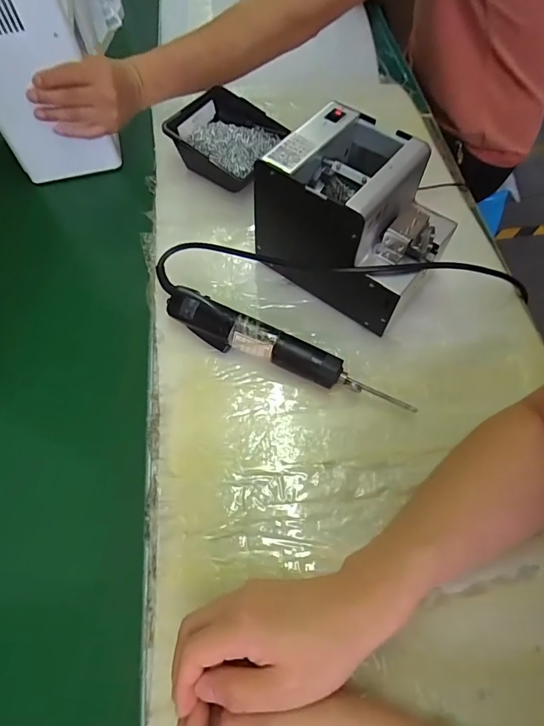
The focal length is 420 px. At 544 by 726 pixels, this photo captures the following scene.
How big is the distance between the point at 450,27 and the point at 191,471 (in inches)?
29.54

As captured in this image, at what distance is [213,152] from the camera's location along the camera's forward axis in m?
0.559

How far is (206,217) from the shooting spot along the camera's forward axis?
1.857 ft

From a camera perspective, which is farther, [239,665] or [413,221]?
[413,221]

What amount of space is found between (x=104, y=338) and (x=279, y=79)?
0.493 meters

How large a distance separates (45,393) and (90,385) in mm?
71

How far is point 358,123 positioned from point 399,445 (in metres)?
0.326

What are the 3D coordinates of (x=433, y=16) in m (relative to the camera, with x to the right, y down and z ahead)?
(0.249, -0.533, 0.650)

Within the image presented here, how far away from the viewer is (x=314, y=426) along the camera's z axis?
1.388 feet

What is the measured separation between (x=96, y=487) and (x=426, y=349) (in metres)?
0.600

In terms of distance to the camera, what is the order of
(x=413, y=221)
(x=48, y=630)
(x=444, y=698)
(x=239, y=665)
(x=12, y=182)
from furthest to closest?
1. (x=48, y=630)
2. (x=12, y=182)
3. (x=413, y=221)
4. (x=444, y=698)
5. (x=239, y=665)

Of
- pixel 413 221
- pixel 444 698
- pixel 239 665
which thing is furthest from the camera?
pixel 413 221

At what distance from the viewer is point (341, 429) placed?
1.383 feet

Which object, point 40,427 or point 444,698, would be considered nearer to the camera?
point 444,698

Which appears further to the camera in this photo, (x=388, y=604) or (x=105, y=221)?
(x=105, y=221)

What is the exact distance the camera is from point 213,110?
0.591 meters

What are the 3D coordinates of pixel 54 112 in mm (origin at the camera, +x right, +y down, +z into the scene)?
(-274, -316, 533)

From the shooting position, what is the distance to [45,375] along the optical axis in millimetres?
693

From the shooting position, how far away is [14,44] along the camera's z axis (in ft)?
1.571

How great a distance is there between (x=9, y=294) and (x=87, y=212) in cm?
17.0

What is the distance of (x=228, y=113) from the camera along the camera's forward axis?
59.3 cm

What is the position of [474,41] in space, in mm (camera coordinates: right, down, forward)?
(325, -516, 678)

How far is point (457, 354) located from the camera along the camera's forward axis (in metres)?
0.474
